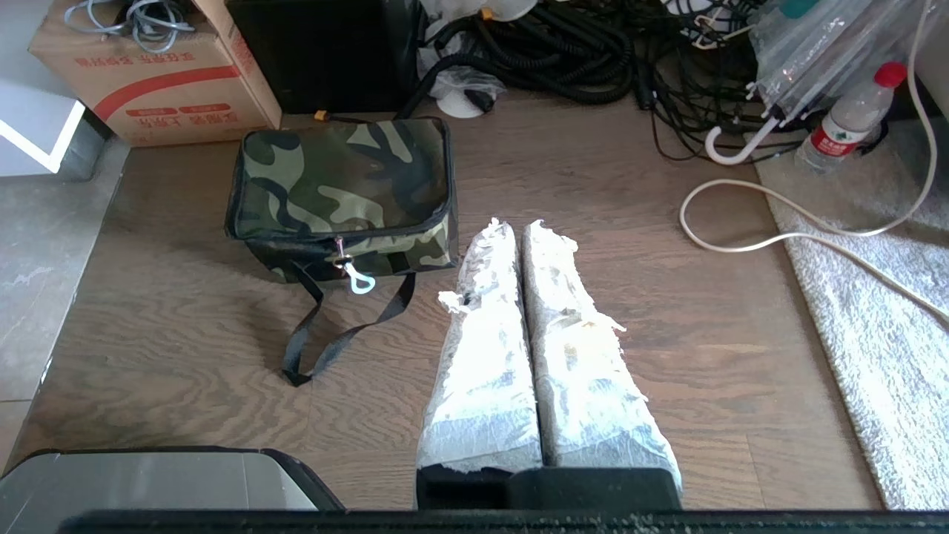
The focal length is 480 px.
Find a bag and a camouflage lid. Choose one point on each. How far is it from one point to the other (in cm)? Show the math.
Bag: pixel (341, 208), depth ≈ 66.3 cm
Camouflage lid: pixel (337, 179), depth ≈ 67.7 cm
Offset in the image plane ≈ 4.5 cm
Depth offset = 67.7 - 66.3 = 1.4 cm
Distance = sqrt(offset in the image plane^2 + depth offset^2) = sqrt(4.5^2 + 1.4^2) = 4.7 cm
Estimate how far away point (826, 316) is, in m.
0.71
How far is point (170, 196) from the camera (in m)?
0.90
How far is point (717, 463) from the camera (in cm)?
63.7
